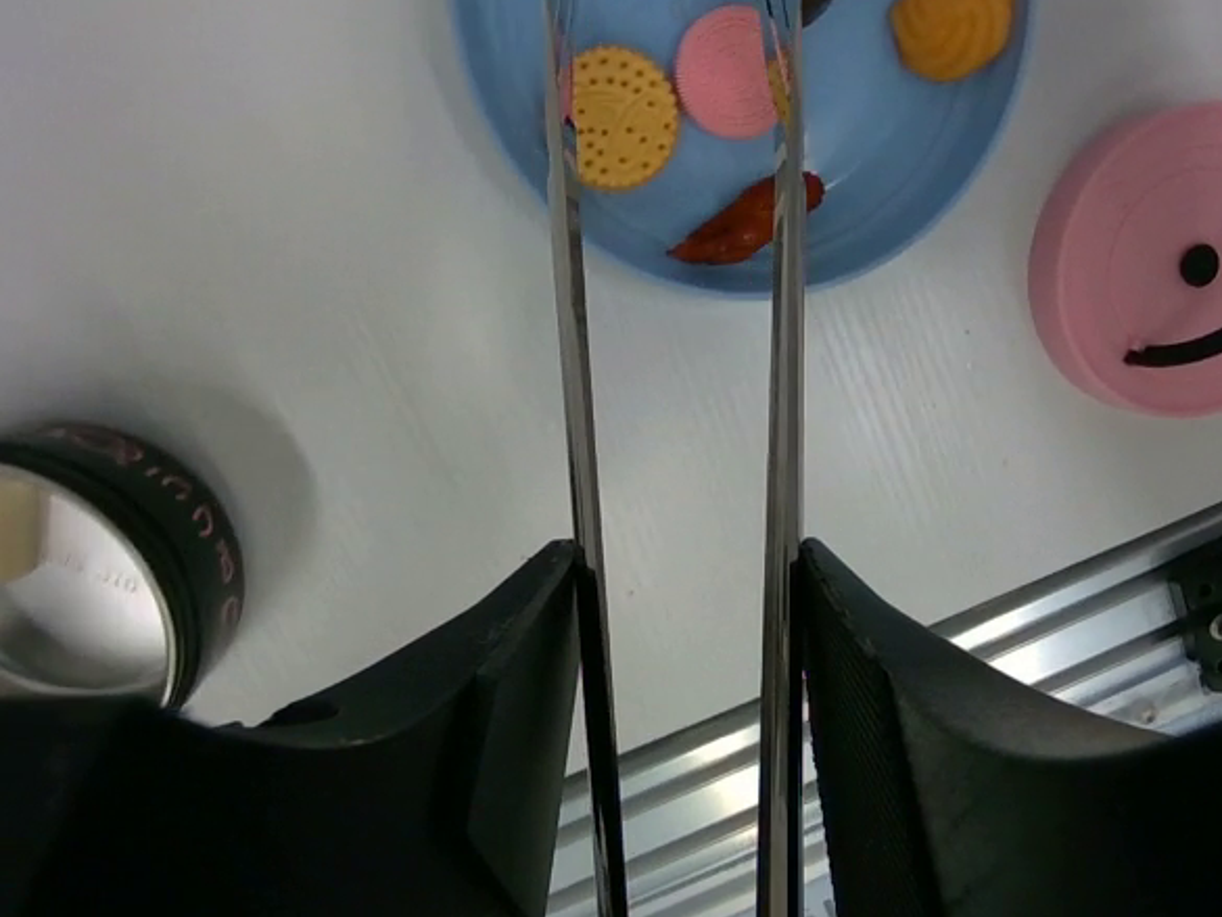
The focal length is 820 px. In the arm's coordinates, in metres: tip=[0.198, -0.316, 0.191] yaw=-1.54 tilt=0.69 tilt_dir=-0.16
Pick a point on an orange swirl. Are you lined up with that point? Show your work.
Orange swirl: at (955, 11)
Where the gripper would land if lowered straight down: (622, 419)
Offset right in the image ≈ 0.115 m
Offset up in the image ≈ 0.143 m
Image right, in the arm's axes = (cos(yaw), sin(yaw)) = (cos(-1.54), sin(-1.54)) = (0.031, -1.000)
Image up, in the arm's axes = (-sin(yaw), cos(yaw)) = (1.000, 0.031)
Move = offset right * image right + offset up * image up = 0.115 * (0.031, -1.000) + 0.143 * (1.000, 0.031) = (0.147, -0.111) m
Target = tip + move = (0.198, -0.316) + (0.147, -0.111) = (0.345, -0.427) m
Length of the move = sqrt(0.147^2 + (-0.111)^2) = 0.184 m
Lined up (within 0.02 m)? 0.184 >= 0.02, so no
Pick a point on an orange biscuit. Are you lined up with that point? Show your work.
Orange biscuit: at (625, 115)
Where the gripper would land if lowered straight down: (622, 419)
Offset right in the image ≈ 0.002 m
Offset up in the image ≈ 0.109 m
Image right, in the arm's axes = (cos(yaw), sin(yaw)) = (cos(-1.54), sin(-1.54)) = (0.031, -1.000)
Image up, in the arm's axes = (-sin(yaw), cos(yaw)) = (1.000, 0.031)
Move = offset right * image right + offset up * image up = 0.002 * (0.031, -1.000) + 0.109 * (1.000, 0.031) = (0.109, 0.001) m
Target = tip + move = (0.198, -0.316) + (0.109, 0.001) = (0.307, -0.315) m
Length of the move = sqrt(0.109^2 + 0.001^2) = 0.109 m
Lined up (within 0.02 m)? 0.109 >= 0.02, so no
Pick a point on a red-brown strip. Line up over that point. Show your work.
Red-brown strip: at (742, 226)
Where the gripper would land if lowered straight down: (622, 419)
Offset right in the image ≈ 0.043 m
Offset up in the image ≈ 0.072 m
Image right, in the arm's axes = (cos(yaw), sin(yaw)) = (cos(-1.54), sin(-1.54)) = (0.031, -1.000)
Image up, in the arm's axes = (-sin(yaw), cos(yaw)) = (1.000, 0.031)
Move = offset right * image right + offset up * image up = 0.043 * (0.031, -1.000) + 0.072 * (1.000, 0.031) = (0.073, -0.041) m
Target = tip + move = (0.198, -0.316) + (0.073, -0.041) = (0.271, -0.357) m
Length of the move = sqrt(0.073^2 + (-0.041)^2) = 0.084 m
Already lined up (within 0.02 m)? 0.084 >= 0.02, so no
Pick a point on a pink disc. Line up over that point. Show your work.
Pink disc: at (730, 67)
Where the gripper would land if lowered straight down: (622, 419)
Offset right in the image ≈ 0.040 m
Offset up in the image ≈ 0.127 m
Image right, in the arm's axes = (cos(yaw), sin(yaw)) = (cos(-1.54), sin(-1.54)) = (0.031, -1.000)
Image up, in the arm's axes = (-sin(yaw), cos(yaw)) = (1.000, 0.031)
Move = offset right * image right + offset up * image up = 0.040 * (0.031, -1.000) + 0.127 * (1.000, 0.031) = (0.128, -0.036) m
Target = tip + move = (0.198, -0.316) + (0.128, -0.036) = (0.326, -0.352) m
Length of the move = sqrt(0.128^2 + (-0.036)^2) = 0.133 m
Already lined up (within 0.02 m)? 0.133 >= 0.02, so no
